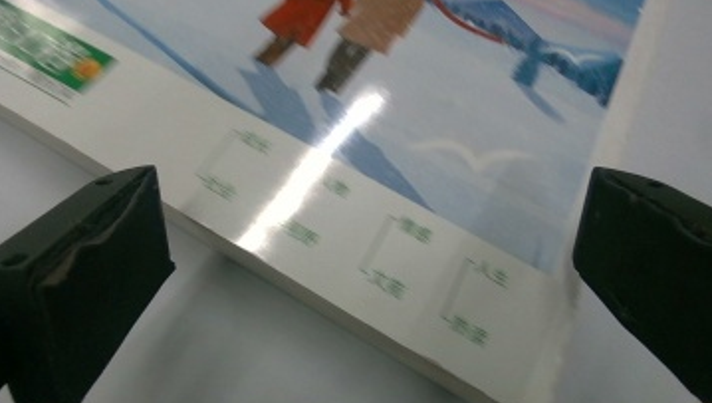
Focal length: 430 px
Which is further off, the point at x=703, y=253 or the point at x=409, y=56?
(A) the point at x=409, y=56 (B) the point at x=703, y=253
(A) the point at x=409, y=56

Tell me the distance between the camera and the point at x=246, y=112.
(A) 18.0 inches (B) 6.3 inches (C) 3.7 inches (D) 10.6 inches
(C) 3.7 inches

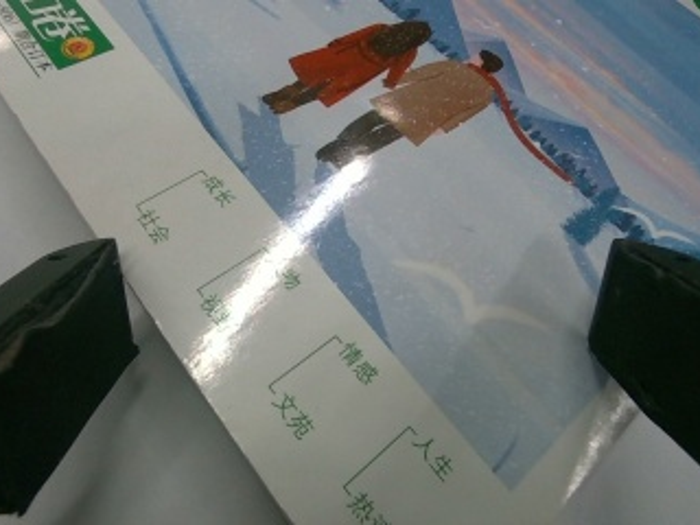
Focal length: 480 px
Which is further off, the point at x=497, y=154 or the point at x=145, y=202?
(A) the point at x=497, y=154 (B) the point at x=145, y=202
(A) the point at x=497, y=154

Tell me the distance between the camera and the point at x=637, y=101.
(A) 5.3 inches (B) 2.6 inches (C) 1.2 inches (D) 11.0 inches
(A) 5.3 inches

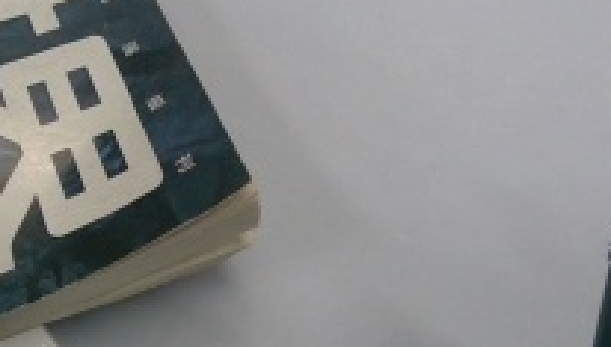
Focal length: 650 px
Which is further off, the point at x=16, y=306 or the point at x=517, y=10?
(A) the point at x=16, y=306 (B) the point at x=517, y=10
(B) the point at x=517, y=10

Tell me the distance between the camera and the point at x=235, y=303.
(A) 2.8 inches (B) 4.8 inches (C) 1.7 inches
(B) 4.8 inches

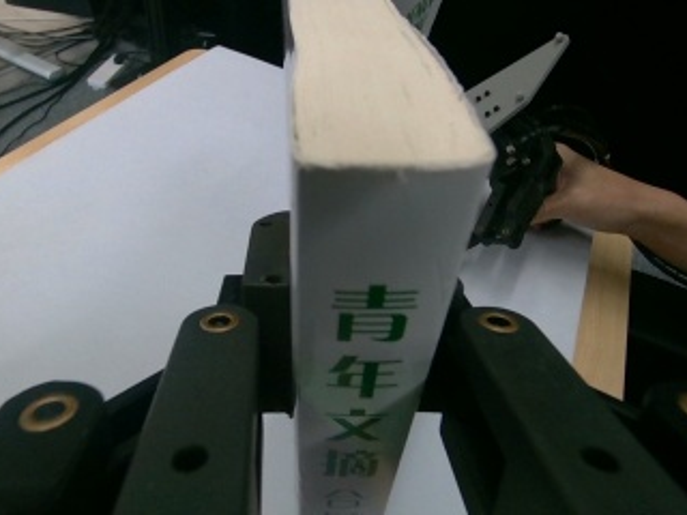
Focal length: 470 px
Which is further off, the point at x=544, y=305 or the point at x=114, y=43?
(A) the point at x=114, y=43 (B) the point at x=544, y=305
(A) the point at x=114, y=43

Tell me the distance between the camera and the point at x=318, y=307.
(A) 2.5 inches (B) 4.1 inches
(A) 2.5 inches

